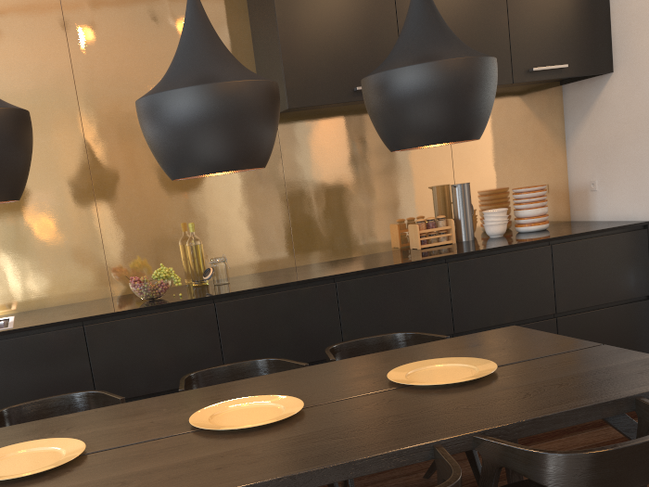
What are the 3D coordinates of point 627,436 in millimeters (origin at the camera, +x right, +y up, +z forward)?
(854, -544, 2320)

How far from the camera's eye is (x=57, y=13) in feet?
14.2

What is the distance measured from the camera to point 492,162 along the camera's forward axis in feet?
17.1

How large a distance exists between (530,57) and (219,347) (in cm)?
236

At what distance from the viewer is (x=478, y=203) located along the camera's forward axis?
5202 mm

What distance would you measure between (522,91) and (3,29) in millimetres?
3028

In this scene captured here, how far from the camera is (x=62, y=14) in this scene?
436cm

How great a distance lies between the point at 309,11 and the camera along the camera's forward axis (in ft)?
14.1

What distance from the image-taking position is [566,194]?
5.41 metres

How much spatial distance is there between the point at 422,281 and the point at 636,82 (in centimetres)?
167

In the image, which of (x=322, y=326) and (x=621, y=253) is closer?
(x=322, y=326)

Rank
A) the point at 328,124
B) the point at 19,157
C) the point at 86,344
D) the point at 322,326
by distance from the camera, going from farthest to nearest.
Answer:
the point at 328,124 > the point at 322,326 > the point at 86,344 > the point at 19,157

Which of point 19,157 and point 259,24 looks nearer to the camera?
point 19,157

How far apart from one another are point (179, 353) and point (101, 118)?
139 cm

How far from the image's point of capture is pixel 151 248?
14.8 feet

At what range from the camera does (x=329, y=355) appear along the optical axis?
3.25 metres

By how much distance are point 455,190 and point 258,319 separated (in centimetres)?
161

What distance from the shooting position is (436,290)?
4333mm

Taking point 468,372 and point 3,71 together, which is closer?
point 468,372

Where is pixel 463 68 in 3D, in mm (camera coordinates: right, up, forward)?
(390, 491, 2441)

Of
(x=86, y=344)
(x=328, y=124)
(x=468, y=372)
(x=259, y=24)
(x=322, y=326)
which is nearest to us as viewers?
(x=468, y=372)

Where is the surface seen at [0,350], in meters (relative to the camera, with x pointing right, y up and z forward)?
(-1.46, -0.47, 3.59)

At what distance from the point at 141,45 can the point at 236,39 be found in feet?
1.73
